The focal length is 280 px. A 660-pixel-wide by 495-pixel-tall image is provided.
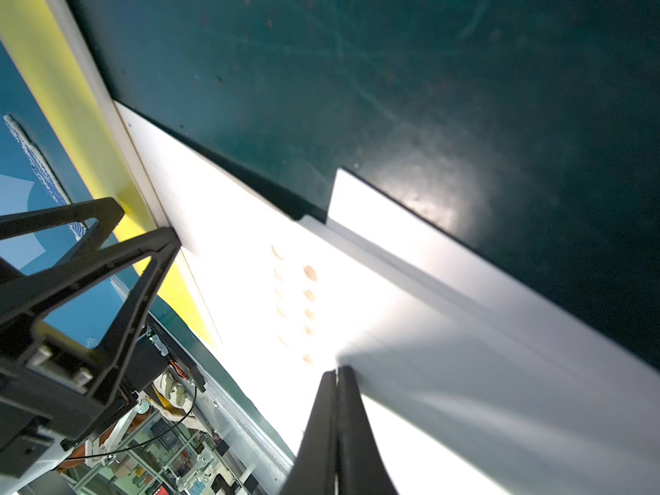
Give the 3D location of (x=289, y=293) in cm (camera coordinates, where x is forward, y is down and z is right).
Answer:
(9.6, 1.5, -1.4)

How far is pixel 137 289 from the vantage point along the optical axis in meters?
0.14

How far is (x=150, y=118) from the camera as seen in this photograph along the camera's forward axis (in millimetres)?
102

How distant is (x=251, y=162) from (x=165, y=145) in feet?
0.16

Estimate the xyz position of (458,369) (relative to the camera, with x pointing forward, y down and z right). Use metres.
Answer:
(0.065, 0.026, 0.030)

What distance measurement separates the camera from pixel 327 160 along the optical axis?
0.06 meters

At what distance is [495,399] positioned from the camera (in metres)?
0.06

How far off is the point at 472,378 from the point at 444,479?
0.178 ft

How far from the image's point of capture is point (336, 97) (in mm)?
52

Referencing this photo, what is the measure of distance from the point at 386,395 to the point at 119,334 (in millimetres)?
128

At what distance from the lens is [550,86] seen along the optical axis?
3.4 centimetres

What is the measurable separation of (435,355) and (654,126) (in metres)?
0.05

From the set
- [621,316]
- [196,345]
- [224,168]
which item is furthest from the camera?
[196,345]

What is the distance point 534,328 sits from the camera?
0.05 m

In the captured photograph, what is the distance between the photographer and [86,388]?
11.7 cm

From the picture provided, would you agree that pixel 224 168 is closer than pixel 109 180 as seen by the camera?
Yes

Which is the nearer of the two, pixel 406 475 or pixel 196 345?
pixel 406 475

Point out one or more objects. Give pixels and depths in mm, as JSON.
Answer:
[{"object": "white pages", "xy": [260, 300], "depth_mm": 116}]
